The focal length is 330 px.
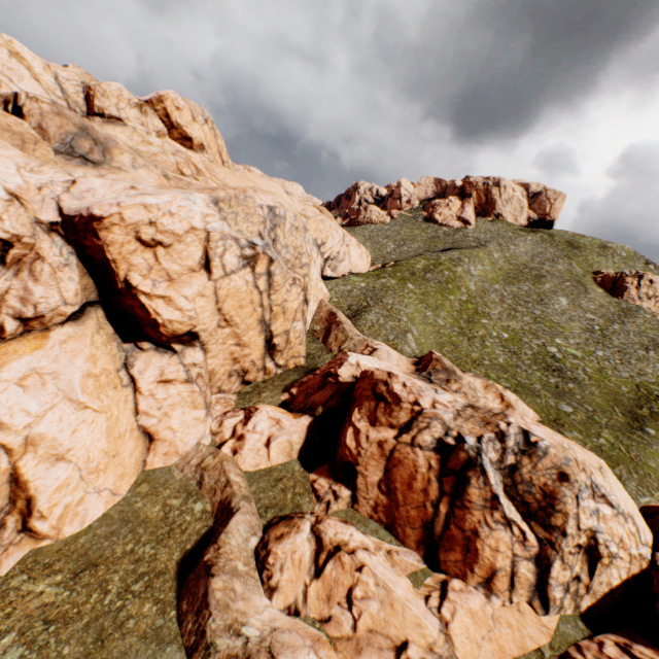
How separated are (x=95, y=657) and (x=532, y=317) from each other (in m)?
56.5

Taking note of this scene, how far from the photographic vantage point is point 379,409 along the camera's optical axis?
21.7 meters

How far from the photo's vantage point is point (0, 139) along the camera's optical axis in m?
22.5

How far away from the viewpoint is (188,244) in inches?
848

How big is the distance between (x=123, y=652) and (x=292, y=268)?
82.2 ft

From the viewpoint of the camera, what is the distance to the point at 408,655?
41.2 ft

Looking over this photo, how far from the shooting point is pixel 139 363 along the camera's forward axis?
21031 millimetres

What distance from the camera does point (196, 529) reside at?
16406mm

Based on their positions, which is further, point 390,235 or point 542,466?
point 390,235

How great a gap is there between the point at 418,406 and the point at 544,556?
914 cm

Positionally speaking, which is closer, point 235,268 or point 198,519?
point 198,519

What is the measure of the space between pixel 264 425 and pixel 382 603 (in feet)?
39.8

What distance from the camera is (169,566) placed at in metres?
14.6

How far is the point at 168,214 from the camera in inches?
800

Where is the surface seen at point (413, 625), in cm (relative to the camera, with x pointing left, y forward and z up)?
(-346, 1358, -1220)

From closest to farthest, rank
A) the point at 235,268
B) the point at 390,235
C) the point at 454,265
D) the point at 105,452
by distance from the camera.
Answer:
the point at 105,452, the point at 235,268, the point at 454,265, the point at 390,235

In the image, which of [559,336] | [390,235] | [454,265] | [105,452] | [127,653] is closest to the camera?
[127,653]

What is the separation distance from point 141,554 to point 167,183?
85.3 feet

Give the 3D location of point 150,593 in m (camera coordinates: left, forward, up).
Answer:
(7.35, 13.56, -10.87)

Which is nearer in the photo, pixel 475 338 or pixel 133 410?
pixel 133 410

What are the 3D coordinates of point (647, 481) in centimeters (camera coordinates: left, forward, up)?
(-2369, 2458, -1133)

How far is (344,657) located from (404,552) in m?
5.43

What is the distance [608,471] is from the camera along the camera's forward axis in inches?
750
